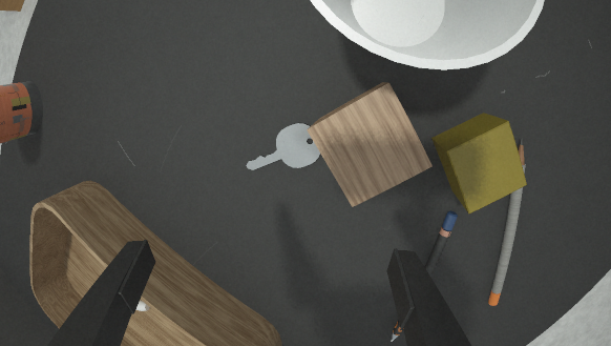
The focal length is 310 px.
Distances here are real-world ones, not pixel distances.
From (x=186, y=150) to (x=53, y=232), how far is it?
0.191m

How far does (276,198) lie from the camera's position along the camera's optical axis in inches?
8.27

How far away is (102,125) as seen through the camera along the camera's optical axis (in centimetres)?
22.2

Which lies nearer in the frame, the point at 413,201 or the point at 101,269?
the point at 413,201

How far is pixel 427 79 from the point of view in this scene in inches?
6.68

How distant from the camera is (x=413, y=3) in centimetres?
15.4

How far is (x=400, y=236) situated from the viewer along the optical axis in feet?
0.663

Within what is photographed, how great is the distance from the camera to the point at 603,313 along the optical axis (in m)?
1.011

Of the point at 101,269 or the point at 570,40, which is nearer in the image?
the point at 570,40

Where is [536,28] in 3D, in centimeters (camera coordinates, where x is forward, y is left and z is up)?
(14.4, -14.9, 9.1)

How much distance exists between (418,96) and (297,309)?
0.608 ft

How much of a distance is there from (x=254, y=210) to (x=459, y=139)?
142mm

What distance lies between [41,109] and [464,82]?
0.374 metres

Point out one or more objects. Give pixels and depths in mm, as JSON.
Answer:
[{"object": "cube", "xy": [481, 161], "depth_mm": 141}, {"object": "key", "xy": [290, 148], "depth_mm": 195}, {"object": "pen", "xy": [435, 255], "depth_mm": 194}, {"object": "block", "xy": [370, 144], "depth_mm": 143}]

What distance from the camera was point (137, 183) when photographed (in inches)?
9.08

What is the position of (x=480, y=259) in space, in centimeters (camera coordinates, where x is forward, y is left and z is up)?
(19.6, -12.8, -6.3)

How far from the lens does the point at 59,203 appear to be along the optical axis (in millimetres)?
193
